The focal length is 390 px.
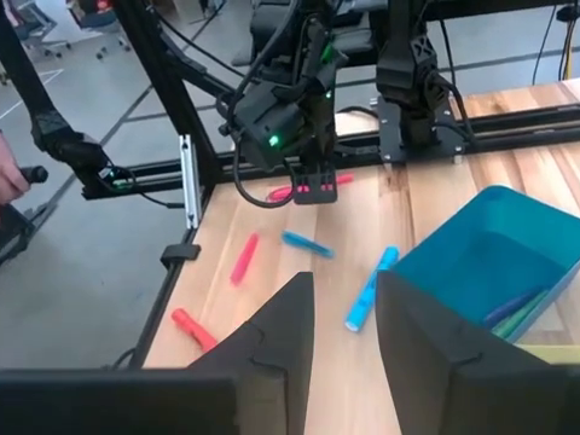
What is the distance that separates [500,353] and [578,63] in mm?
2820

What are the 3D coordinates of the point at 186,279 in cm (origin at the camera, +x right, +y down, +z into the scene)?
(-14.7, 8.9, 56.8)

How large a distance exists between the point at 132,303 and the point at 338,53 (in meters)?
1.606

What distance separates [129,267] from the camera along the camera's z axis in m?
1.913

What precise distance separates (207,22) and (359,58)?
4.428 meters

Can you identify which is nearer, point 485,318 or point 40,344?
point 485,318

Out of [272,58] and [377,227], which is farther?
[377,227]

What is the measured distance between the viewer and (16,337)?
5.808 feet

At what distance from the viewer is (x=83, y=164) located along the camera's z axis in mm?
735

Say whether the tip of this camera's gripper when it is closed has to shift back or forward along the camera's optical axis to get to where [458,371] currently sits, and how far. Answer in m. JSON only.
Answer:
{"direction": "back", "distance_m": 0.050}

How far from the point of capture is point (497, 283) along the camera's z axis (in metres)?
0.433

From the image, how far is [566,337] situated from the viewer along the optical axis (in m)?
0.371

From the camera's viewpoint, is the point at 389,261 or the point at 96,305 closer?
the point at 389,261

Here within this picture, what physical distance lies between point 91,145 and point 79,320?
1.293 meters

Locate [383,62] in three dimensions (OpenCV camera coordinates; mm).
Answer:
(130, -214, 535)

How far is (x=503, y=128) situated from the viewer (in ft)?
2.026

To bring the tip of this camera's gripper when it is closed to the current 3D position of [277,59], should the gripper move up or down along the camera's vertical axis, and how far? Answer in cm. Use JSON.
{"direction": "up", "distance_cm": 17.8}

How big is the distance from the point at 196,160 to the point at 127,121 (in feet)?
9.833

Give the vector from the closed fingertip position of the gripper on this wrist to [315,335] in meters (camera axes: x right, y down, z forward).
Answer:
(0.014, 0.116, 0.341)

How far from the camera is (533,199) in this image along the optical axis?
41.8 centimetres

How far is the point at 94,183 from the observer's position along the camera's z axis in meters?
0.764

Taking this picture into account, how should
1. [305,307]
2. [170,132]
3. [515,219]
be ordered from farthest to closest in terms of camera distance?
1. [170,132]
2. [515,219]
3. [305,307]

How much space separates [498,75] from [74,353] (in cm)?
270.0

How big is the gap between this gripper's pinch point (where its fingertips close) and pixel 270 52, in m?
0.334

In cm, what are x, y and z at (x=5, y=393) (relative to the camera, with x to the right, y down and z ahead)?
(-2.6, 1.6, 3.6)

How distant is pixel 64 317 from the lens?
178.3 cm

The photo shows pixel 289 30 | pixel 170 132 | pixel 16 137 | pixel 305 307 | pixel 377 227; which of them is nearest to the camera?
pixel 305 307
